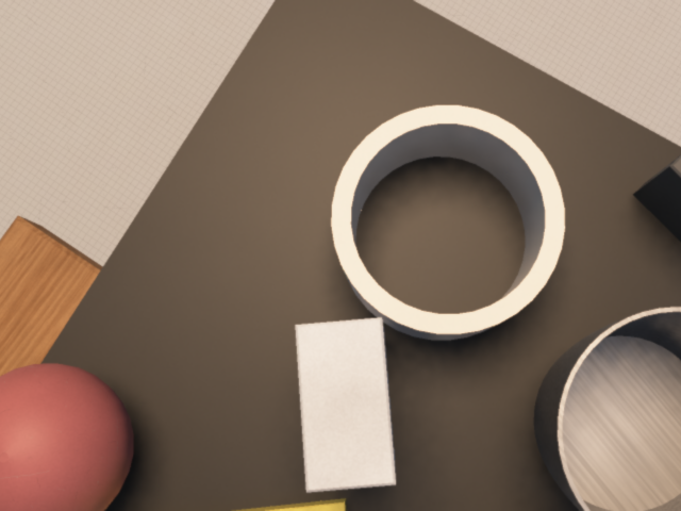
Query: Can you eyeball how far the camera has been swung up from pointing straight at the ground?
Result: 10°
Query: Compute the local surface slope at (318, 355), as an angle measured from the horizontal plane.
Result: 0°
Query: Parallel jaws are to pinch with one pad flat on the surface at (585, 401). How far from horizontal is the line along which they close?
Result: 90°
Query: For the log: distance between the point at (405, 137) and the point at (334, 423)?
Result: 12.8 cm
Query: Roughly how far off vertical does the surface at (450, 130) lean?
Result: 0°
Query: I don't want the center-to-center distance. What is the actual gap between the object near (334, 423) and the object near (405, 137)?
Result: 0.5 cm
